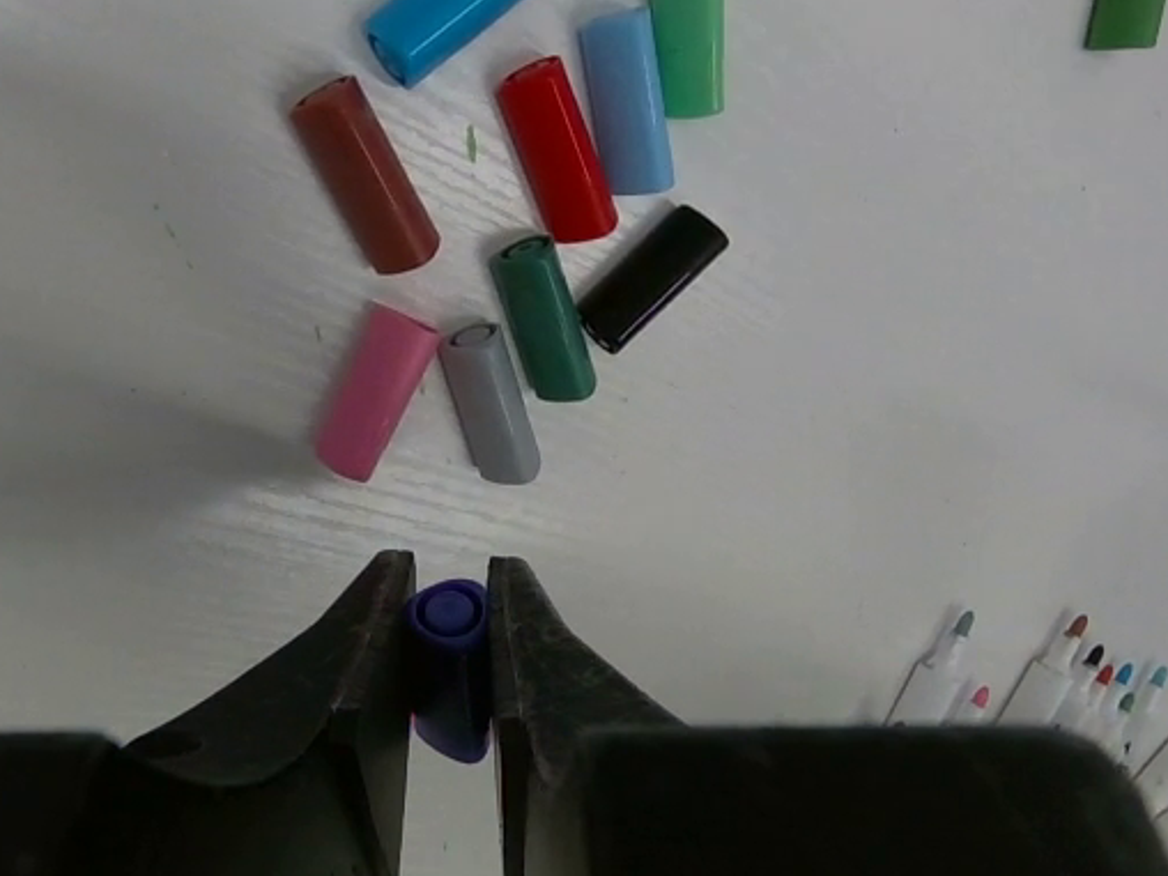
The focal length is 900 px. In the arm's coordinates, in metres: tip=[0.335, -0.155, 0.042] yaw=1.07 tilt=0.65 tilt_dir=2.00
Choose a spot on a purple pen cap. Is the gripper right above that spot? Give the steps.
Purple pen cap: at (447, 642)
Where the gripper would land: (394, 504)
Error right in the picture ~ -0.012 m (measured parallel to the ground, though from here the point appears right of the landing spot)
Error up in the picture ~ 0.006 m (measured parallel to the ground, though from here the point appears below the landing spot)
Picture right, in the arm's axes = (cos(yaw), sin(yaw)) = (cos(1.07), sin(1.07)) = (0.480, 0.877)
Picture up, in the arm's axes = (-sin(yaw), cos(yaw)) = (-0.877, 0.480)
Move = error right * picture right + error up * picture up = -0.012 * (0.480, 0.877) + 0.006 * (-0.877, 0.480) = (-0.011, -0.008) m
New position = tip + move = (0.335, -0.155) + (-0.011, -0.008) = (0.324, -0.163) m
Length of the move = sqrt((-0.011)**2 + (-0.008)**2) = 0.014 m
Lined up (within 0.02 m)? 0.014 < 0.02, so yes
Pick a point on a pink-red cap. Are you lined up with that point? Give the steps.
Pink-red cap: at (396, 346)
Where the gripper would land: (394, 504)
Error right in the picture ~ -0.001 m
Error up in the picture ~ 0.033 m
Picture right, in the arm's axes = (cos(yaw), sin(yaw)) = (cos(1.07), sin(1.07)) = (0.480, 0.877)
Picture up, in the arm's axes = (-sin(yaw), cos(yaw)) = (-0.877, 0.480)
Move = error right * picture right + error up * picture up = -0.001 * (0.480, 0.877) + 0.033 * (-0.877, 0.480) = (-0.029, 0.015) m
New position = tip + move = (0.335, -0.155) + (-0.029, 0.015) = (0.306, -0.140) m
Length of the move = sqrt((-0.029)**2 + 0.015**2) = 0.033 m
Lined up (within 0.02 m)? 0.033 >= 0.02, so no
